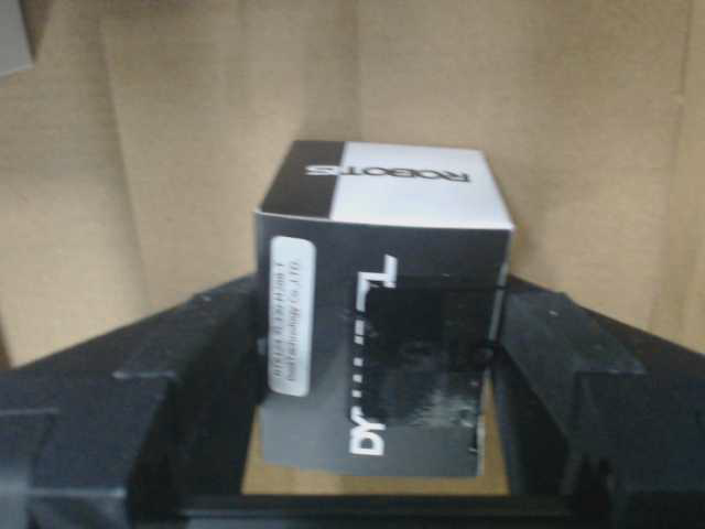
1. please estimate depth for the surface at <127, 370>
The surface at <127, 370> sits about 3.8 inches away.
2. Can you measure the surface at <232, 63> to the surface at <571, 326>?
Estimated: 4.1 inches.
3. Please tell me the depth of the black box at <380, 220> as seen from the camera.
The depth is 5.1 inches.
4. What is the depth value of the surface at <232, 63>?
About 6.8 inches.
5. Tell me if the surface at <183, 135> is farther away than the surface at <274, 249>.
Yes.
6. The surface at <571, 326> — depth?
The depth is 4.4 inches.
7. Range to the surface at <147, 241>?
Roughly 7.7 inches.
